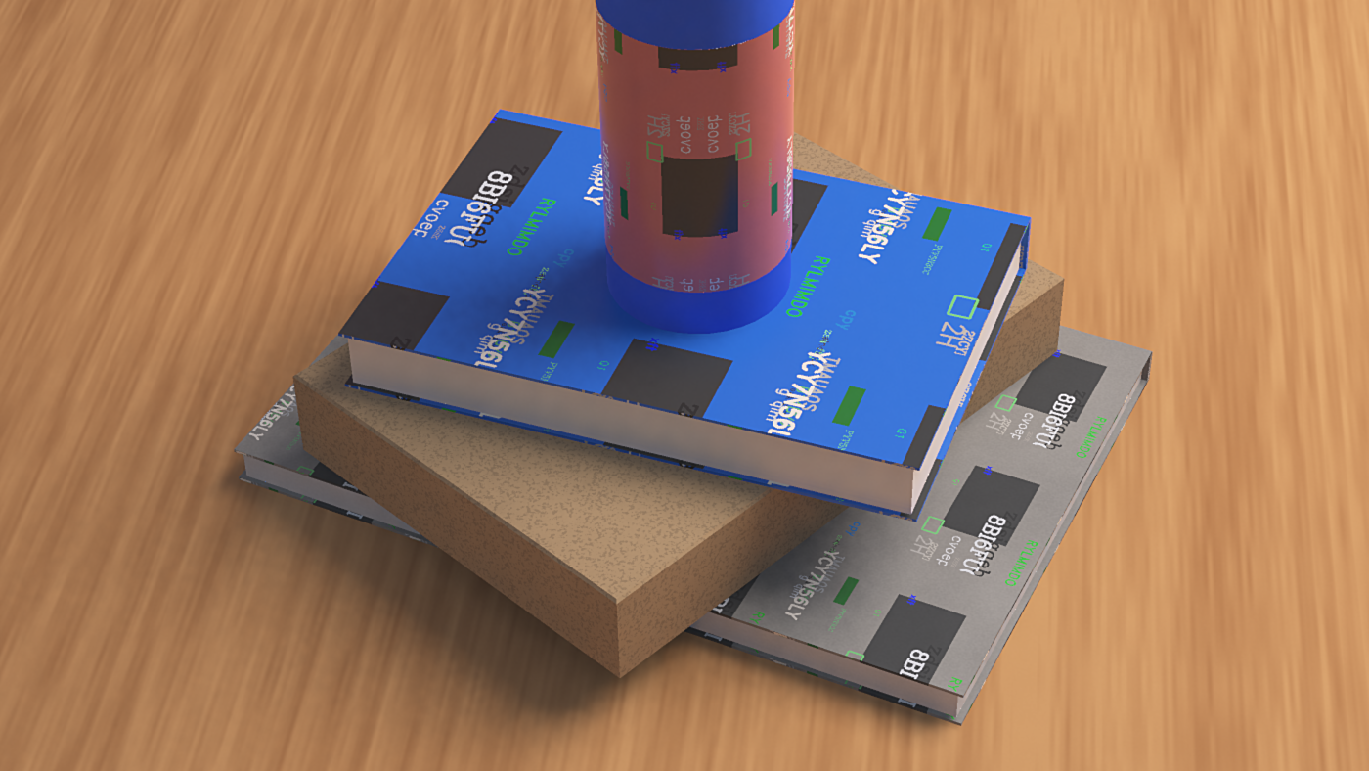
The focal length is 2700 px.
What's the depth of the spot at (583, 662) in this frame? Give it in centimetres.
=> 75.2
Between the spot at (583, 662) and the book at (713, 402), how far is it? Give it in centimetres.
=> 8.2
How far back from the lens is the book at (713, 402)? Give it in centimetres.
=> 74.0
